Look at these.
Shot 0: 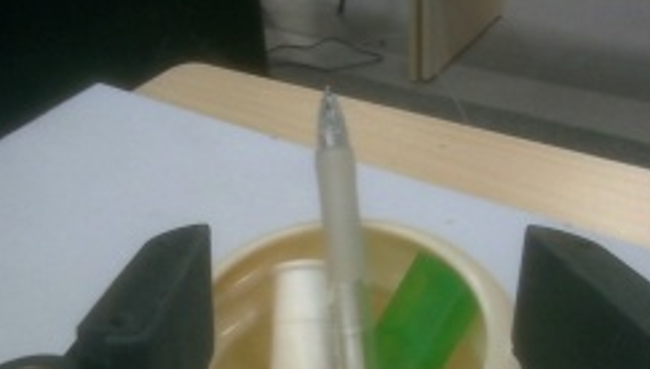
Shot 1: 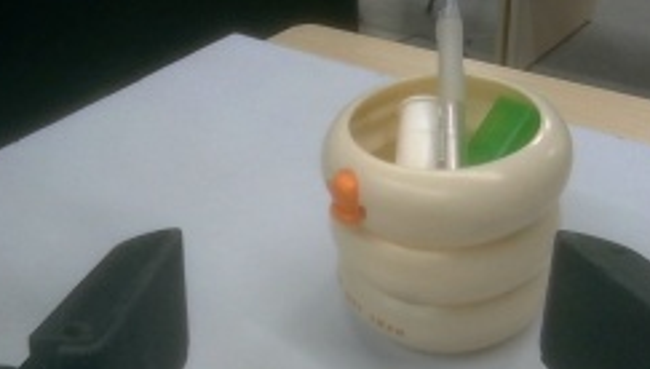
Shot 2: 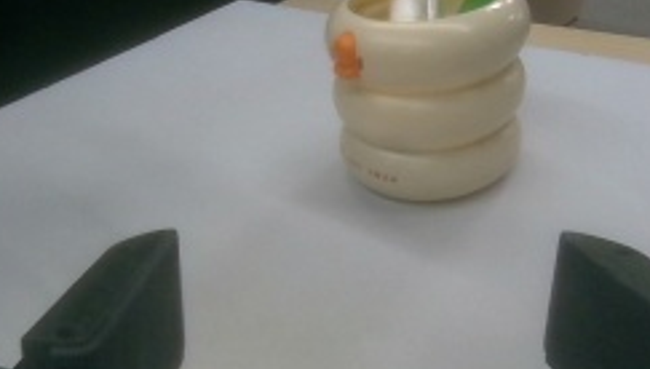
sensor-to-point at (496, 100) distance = 28.9 cm
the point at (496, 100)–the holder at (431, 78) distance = 3.9 cm
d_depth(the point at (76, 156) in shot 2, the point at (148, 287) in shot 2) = 33.9 cm
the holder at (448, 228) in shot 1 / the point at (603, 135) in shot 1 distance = 23.5 cm
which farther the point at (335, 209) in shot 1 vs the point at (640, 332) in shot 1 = the point at (335, 209) in shot 1
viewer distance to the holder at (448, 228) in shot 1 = 21.3 cm
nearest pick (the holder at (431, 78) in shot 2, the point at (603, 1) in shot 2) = the holder at (431, 78) in shot 2
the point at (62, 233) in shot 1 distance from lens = 37.1 cm
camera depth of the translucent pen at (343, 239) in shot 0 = 16.5 cm
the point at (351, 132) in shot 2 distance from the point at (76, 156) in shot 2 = 21.8 cm
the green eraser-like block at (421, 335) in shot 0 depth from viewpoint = 16.8 cm
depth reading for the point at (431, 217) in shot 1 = 21.1 cm
